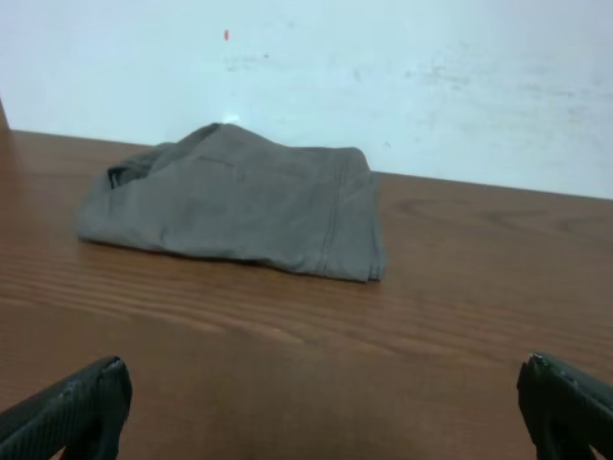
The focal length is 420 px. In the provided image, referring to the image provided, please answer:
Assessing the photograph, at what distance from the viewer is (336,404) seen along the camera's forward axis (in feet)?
0.895

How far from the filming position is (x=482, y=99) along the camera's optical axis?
526 millimetres

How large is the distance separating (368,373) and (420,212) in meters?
0.262

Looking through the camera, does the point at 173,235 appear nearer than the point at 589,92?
Yes

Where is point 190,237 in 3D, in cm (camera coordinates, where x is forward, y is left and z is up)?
(39.6, 10.8, -0.7)

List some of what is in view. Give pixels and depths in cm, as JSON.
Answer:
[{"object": "shorts", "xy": [239, 202], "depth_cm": 44.9}]

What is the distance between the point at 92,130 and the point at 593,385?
0.694 m

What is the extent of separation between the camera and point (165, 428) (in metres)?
0.254

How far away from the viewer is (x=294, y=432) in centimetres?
25.5

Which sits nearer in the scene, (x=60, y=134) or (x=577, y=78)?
(x=577, y=78)

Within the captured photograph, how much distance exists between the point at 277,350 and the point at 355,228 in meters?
0.152

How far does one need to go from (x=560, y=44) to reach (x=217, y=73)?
1.409 ft

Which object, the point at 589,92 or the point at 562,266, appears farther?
the point at 589,92

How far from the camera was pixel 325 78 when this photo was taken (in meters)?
0.541

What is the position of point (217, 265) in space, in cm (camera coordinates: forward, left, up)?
(39.6, 8.3, -3.3)

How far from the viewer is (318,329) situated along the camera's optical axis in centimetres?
33.2

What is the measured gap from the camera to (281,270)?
0.393 m

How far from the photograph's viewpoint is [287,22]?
512 millimetres
